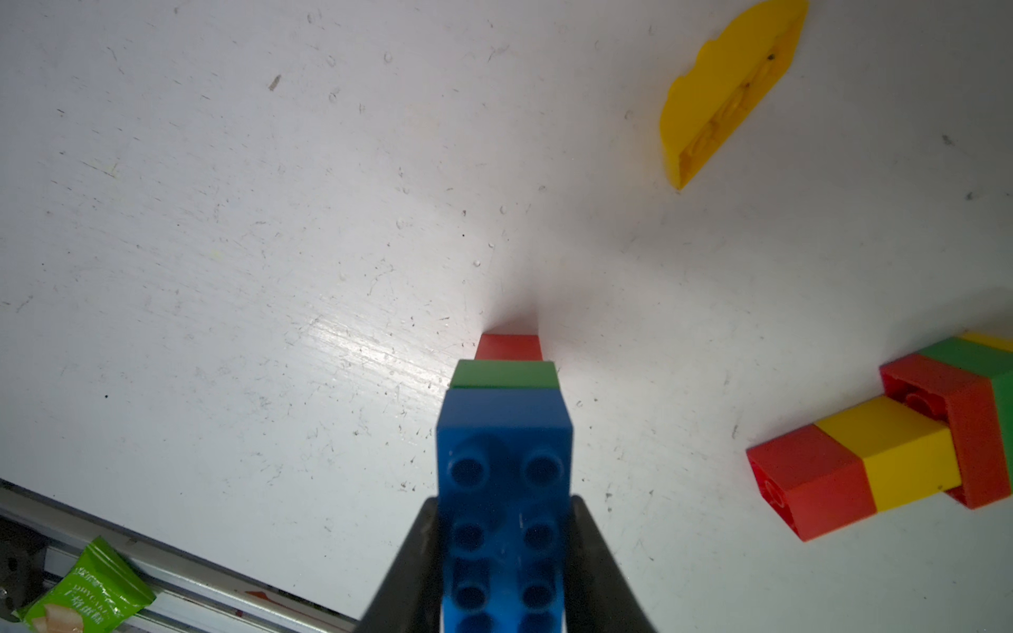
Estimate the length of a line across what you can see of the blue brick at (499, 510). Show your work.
Real span ≈ 3.0 cm
Endpoints: (439, 510), (568, 510)
Span in the image = 568 − 439 = 129 px
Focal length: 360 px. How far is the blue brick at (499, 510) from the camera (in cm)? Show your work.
Depth = focal length × real span ÷ span in the image = 360 × 3.0 ÷ 129 = 8.4 cm
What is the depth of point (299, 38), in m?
0.166
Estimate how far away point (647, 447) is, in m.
0.209
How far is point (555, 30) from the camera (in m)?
0.162
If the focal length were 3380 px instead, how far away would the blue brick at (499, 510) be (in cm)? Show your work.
Depth = focal length × real span ÷ span in the image = 3380 × 3.0 ÷ 129 = 78.6 cm
